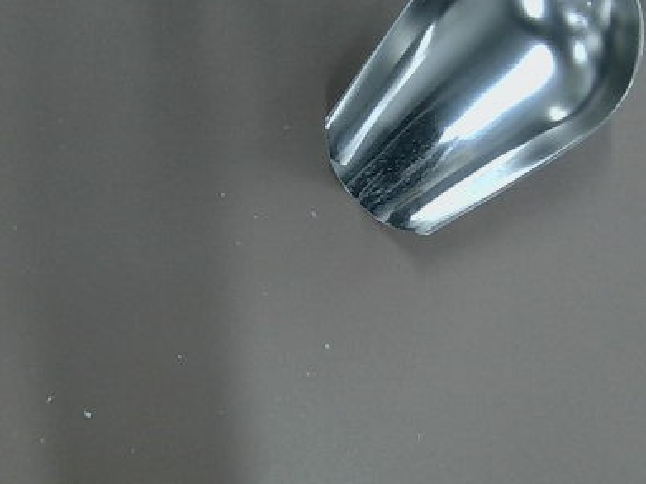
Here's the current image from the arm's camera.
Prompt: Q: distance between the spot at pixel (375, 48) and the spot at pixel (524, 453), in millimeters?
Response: About 203 mm.

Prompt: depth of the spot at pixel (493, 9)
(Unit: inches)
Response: About 13.2 in.

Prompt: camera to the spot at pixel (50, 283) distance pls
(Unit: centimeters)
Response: About 36.8 cm.

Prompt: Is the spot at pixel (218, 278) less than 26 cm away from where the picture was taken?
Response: No.

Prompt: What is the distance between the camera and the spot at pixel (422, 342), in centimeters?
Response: About 36.3 cm.

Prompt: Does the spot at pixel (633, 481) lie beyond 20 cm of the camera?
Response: Yes.

